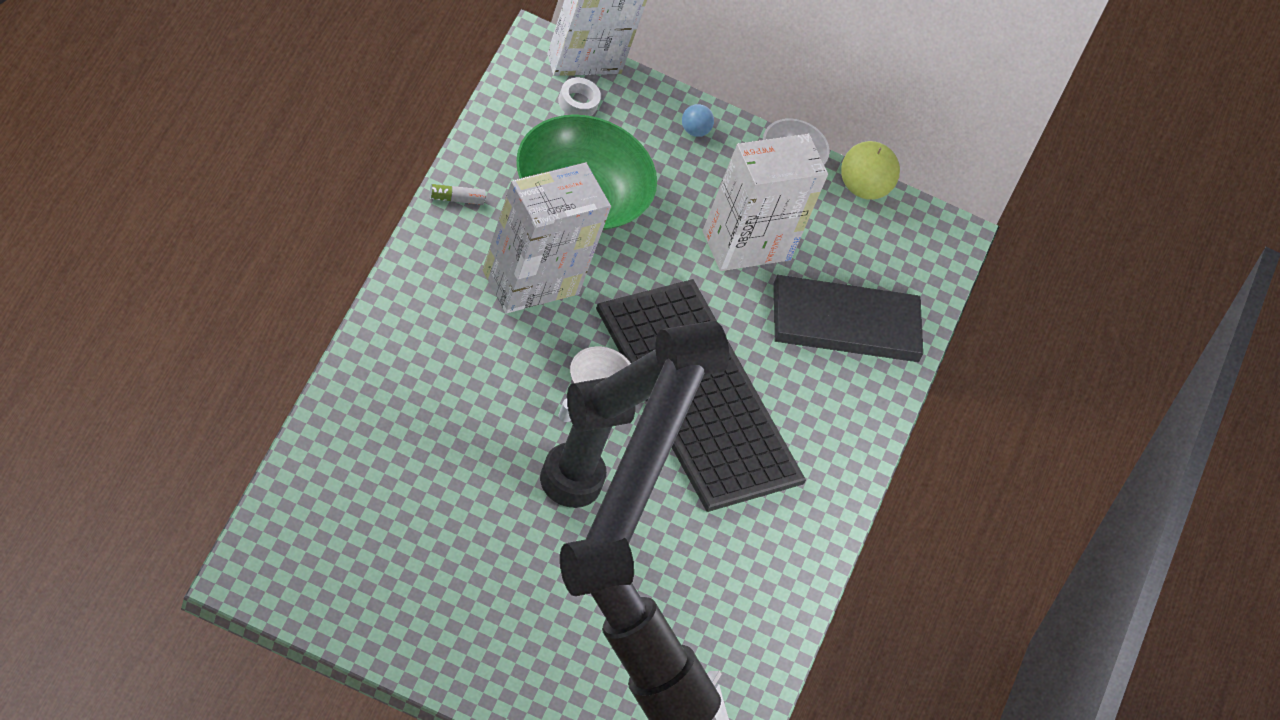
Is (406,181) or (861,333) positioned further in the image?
(406,181)

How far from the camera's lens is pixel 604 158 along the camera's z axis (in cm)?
454.2

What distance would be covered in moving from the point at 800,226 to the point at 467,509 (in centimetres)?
57.2

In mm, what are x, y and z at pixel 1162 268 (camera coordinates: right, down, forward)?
(798, -140, 5713)

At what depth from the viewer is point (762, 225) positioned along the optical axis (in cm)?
444.5

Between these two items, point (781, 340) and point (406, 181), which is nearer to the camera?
point (781, 340)

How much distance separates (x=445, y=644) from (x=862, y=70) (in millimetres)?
1268

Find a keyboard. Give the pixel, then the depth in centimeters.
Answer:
(722,409), 435.6 centimeters

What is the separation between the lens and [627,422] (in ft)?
13.589

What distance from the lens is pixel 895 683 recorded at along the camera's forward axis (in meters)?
5.152

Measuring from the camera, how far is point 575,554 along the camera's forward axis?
3.763 m

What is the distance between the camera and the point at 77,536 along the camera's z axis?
16.359 feet

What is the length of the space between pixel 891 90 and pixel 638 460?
1347mm

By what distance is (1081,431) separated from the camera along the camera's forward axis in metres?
5.489

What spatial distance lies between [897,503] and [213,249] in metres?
1.039

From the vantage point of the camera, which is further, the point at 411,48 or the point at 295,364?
the point at 411,48

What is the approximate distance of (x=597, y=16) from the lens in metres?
4.541

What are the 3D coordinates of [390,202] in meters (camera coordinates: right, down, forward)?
(-0.363, -0.229, 5.441)
